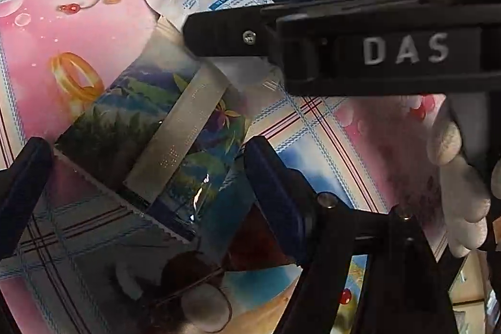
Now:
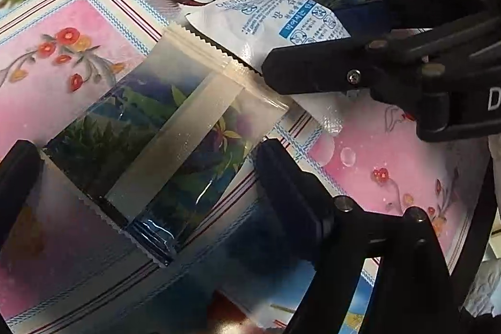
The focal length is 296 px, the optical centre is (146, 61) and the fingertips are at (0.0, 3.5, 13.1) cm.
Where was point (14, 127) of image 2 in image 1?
[103, 38]
